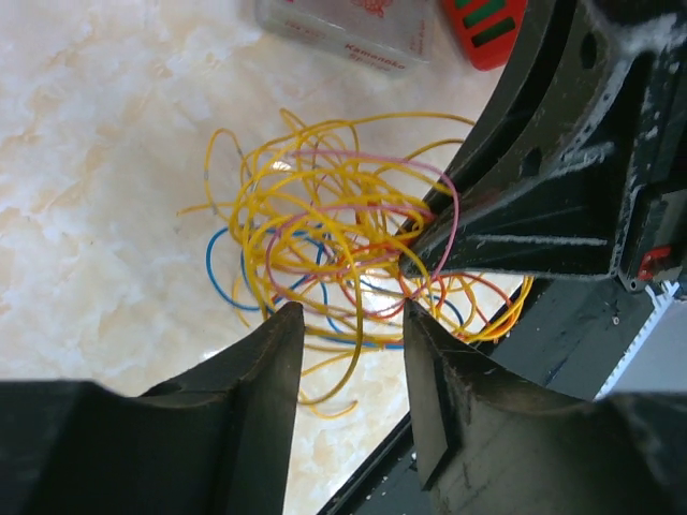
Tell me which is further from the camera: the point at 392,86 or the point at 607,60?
the point at 392,86

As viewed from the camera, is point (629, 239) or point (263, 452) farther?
point (629, 239)

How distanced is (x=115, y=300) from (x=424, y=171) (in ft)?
0.712

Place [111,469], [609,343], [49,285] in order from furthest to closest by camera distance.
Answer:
[609,343]
[49,285]
[111,469]

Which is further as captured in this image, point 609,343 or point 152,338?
point 609,343

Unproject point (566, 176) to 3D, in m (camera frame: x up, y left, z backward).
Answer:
(0.026, -0.068, -0.131)

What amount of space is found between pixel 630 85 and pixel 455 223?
0.213 ft

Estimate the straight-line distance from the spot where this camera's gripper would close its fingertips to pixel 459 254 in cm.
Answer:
4.9

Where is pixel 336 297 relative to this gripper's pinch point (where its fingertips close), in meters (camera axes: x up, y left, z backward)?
(-0.007, 0.009, -0.129)

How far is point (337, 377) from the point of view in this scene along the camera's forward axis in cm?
27.9

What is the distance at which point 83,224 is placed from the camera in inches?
8.60

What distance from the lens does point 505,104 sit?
0.131 metres

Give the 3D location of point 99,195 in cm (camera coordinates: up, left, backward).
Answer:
(3.3, 13.3, -22.2)

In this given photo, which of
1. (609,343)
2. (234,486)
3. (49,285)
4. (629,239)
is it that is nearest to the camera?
(234,486)

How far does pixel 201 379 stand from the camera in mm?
80

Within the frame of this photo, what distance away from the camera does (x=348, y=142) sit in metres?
0.283

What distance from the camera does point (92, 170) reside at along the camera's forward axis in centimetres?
22.0

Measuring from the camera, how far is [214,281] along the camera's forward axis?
0.246m

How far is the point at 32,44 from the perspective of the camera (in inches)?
8.25

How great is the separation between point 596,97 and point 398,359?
0.775ft

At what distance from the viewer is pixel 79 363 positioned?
0.218 metres

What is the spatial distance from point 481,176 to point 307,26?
16.7 cm

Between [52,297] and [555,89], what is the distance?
24.0cm

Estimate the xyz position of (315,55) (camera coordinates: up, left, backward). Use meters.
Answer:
(0.133, 0.022, -0.273)

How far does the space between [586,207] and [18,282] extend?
256mm

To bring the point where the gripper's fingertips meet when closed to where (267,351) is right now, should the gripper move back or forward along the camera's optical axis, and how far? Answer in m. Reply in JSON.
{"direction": "back", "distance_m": 0.052}

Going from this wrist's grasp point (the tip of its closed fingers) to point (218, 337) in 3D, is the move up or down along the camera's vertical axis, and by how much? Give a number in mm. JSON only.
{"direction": "down", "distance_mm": 28}
